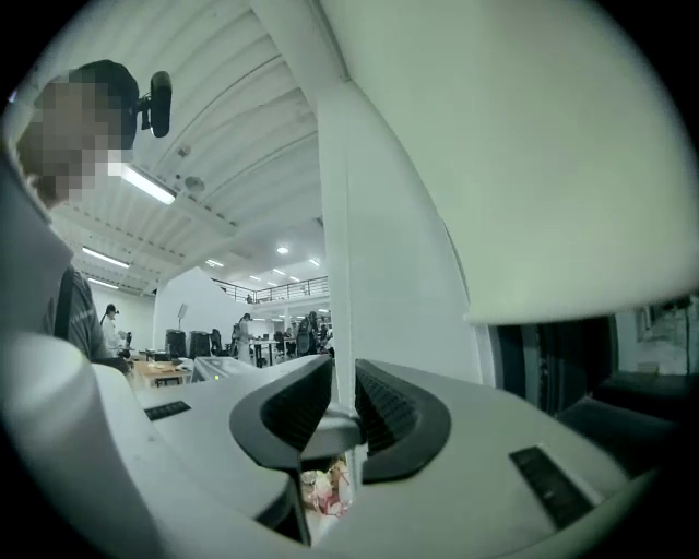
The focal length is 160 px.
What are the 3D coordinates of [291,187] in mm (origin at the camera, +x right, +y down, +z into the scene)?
(-619, -1015, 1654)

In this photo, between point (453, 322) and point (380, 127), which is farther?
point (380, 127)

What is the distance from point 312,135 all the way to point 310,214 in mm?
844

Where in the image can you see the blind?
[525,164]

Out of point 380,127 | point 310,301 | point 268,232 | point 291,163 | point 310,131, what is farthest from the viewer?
point 310,301

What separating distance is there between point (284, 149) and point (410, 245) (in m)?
1.61

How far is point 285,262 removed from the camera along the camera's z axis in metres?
3.69

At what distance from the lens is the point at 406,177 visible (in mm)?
288

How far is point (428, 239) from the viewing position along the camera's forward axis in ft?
0.81

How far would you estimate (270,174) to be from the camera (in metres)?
1.44

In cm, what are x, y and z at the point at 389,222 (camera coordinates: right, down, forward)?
(7.5, -9.9, 27.8)

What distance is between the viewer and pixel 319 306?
12.884 feet

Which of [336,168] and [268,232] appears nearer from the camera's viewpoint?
[336,168]

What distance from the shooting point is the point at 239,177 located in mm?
1377

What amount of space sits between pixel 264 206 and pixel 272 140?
900mm

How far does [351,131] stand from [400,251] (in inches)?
16.08

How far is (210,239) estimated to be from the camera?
216.5cm

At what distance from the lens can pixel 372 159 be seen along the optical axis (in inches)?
12.92
